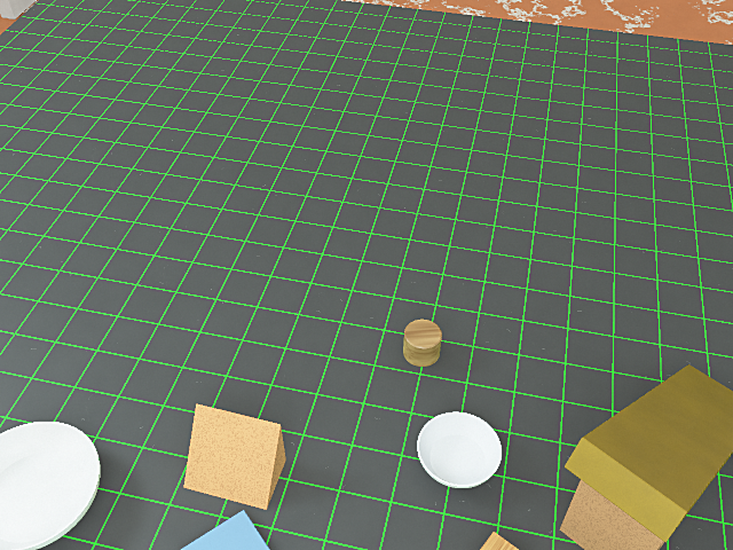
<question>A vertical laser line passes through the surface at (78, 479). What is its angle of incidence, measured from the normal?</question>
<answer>1°.</answer>
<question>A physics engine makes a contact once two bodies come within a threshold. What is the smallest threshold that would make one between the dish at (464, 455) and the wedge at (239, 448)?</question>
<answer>0.099 m.</answer>
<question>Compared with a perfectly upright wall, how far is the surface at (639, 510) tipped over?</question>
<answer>32°.</answer>
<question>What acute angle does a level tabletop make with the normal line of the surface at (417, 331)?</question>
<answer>90°.</answer>
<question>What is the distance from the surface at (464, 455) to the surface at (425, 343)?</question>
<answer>0.096 m.</answer>
